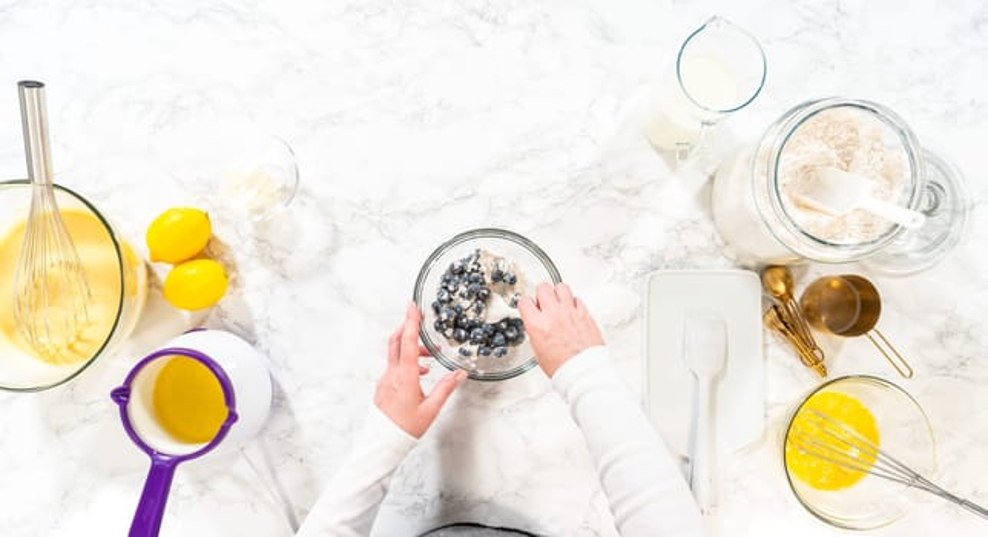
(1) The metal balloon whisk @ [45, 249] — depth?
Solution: 37.5 in.
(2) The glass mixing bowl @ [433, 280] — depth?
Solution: 40.0 in.
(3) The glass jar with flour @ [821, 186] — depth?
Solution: 35.7 in.
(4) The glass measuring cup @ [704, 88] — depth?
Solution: 38.1 in.
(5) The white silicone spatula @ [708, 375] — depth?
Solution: 39.7 in.
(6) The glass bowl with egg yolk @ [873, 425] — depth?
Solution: 40.4 in.
